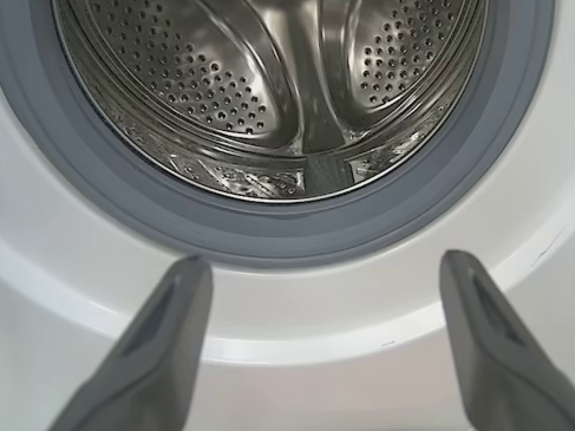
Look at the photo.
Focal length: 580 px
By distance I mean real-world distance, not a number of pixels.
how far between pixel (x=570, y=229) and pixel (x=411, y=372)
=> roughly 0.170 m
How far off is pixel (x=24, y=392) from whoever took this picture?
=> roughly 0.461 m
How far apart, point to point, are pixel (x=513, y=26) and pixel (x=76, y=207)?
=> roughly 0.306 m
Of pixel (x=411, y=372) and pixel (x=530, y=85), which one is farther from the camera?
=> pixel (x=411, y=372)
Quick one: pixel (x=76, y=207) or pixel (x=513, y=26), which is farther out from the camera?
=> pixel (x=76, y=207)
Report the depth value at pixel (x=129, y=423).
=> roughly 0.076 m
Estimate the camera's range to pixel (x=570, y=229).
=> roughly 0.394 m
